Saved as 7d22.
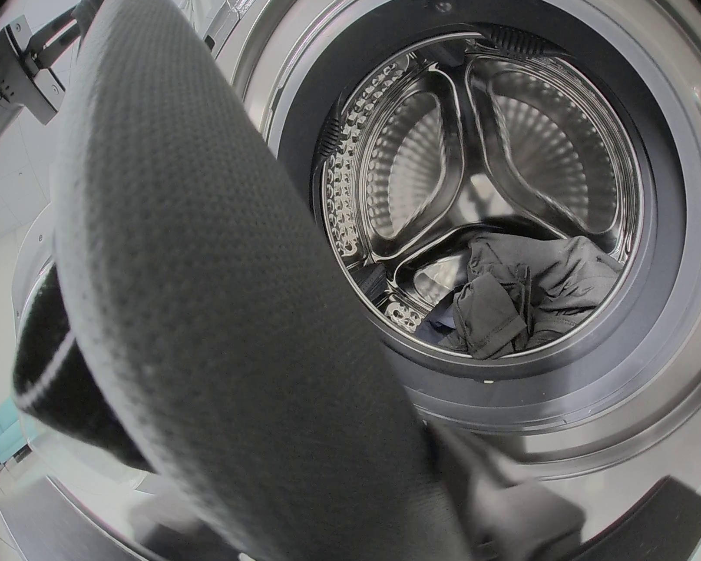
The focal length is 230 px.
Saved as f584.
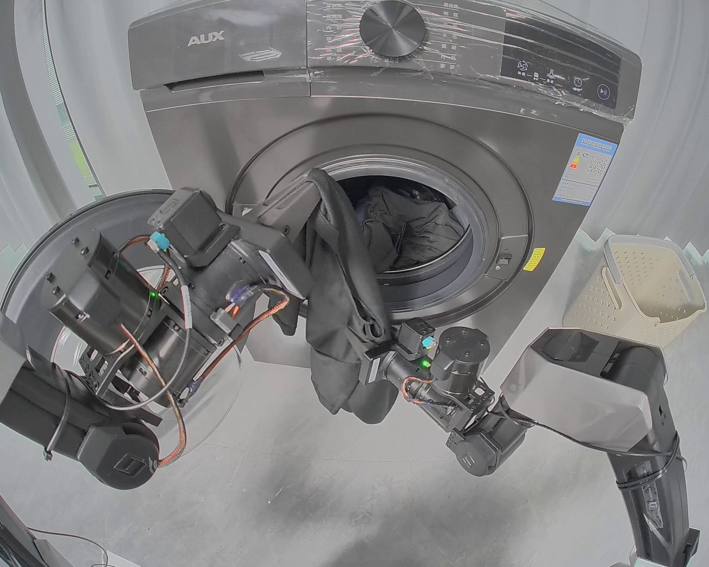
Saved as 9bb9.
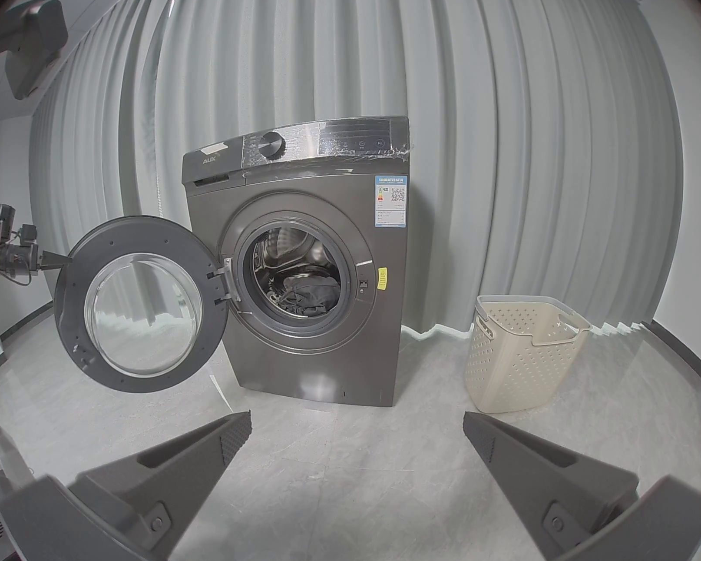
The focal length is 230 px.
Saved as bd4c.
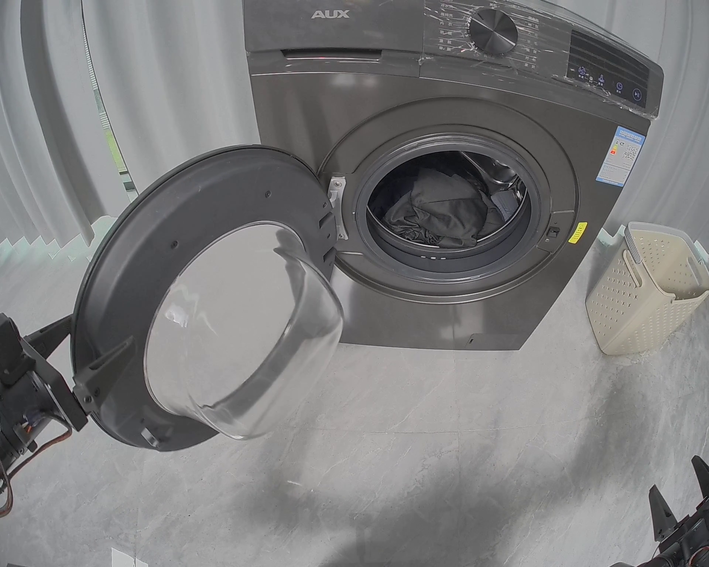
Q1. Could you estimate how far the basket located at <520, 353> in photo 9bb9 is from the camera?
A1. 52.4 cm

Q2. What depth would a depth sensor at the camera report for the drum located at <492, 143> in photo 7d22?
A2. 28.4 cm

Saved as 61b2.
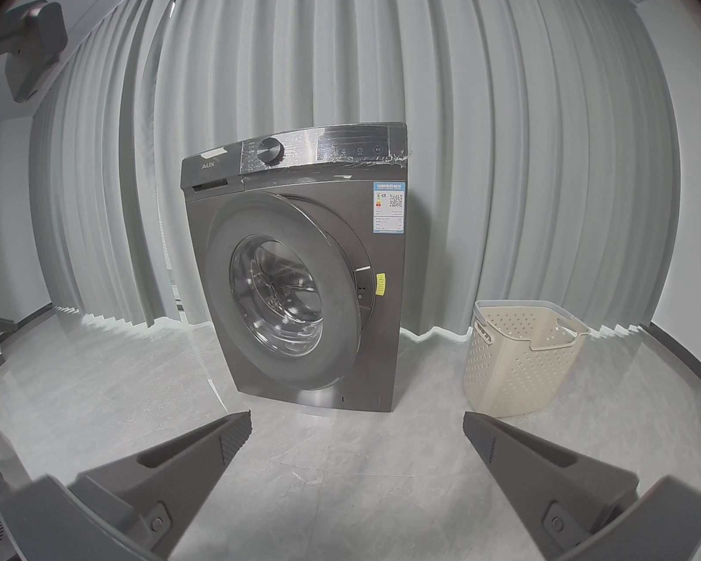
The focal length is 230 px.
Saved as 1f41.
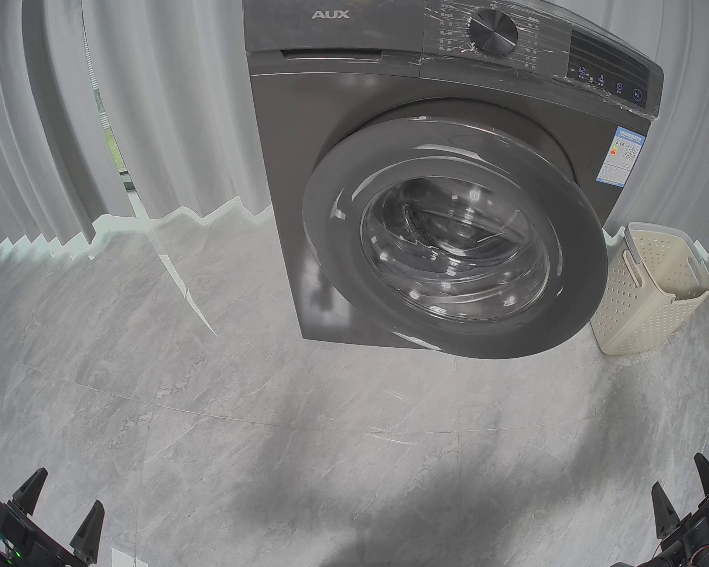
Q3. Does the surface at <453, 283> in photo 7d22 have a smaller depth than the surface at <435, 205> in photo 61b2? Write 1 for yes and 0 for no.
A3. 1

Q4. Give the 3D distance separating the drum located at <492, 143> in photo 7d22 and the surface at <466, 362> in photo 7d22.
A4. 32.4 cm

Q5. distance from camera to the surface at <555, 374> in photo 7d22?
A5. 12.5 cm

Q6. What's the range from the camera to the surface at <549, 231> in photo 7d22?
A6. 27.7 cm

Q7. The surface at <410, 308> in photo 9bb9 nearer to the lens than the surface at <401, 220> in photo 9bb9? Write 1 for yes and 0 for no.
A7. 0

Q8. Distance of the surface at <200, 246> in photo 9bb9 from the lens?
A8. 51.1 cm

